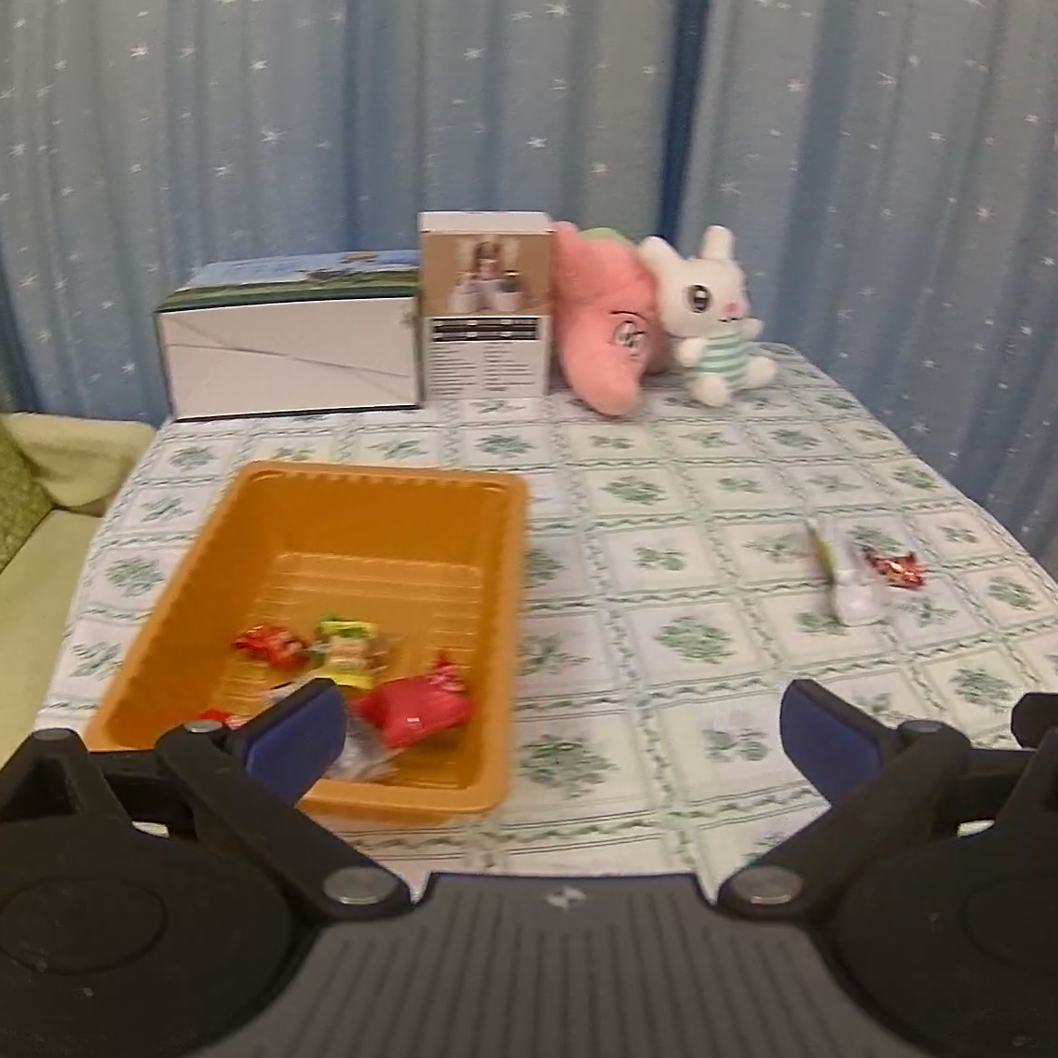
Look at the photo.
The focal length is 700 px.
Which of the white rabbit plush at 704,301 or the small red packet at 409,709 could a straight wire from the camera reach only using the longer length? The white rabbit plush
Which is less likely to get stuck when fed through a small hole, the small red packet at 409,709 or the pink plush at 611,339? The small red packet
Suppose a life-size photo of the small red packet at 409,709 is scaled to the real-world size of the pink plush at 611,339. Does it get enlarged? Yes
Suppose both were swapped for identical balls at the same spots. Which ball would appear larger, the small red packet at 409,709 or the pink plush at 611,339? The small red packet
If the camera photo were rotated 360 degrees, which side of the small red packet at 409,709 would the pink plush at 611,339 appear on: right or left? Right
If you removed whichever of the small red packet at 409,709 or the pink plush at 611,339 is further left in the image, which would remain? The pink plush
